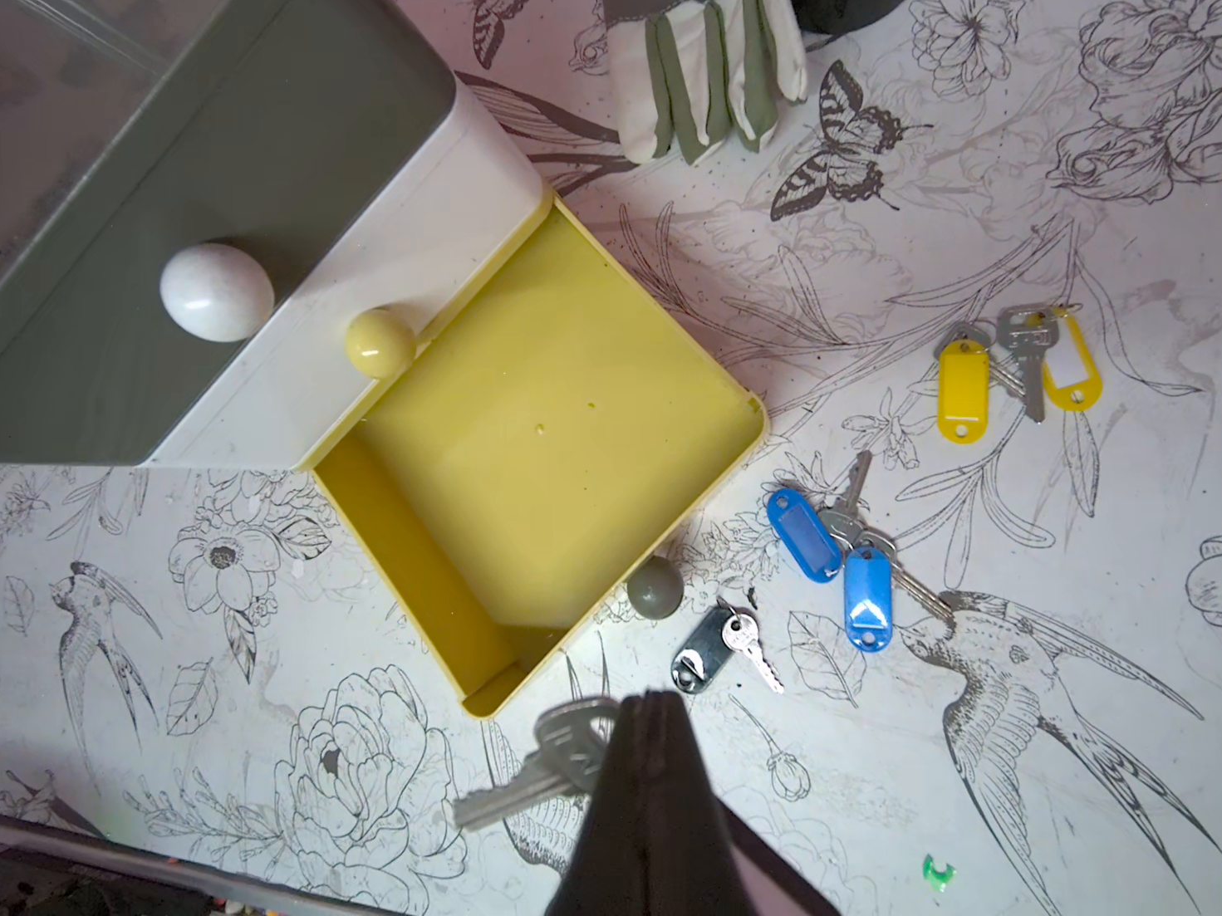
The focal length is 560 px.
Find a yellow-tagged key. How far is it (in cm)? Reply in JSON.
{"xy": [964, 350], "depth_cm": 28.2}
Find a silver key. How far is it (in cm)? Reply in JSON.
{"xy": [842, 516], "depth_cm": 29.1}
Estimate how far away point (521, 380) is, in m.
0.342
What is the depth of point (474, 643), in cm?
30.7
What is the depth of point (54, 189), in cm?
16.2
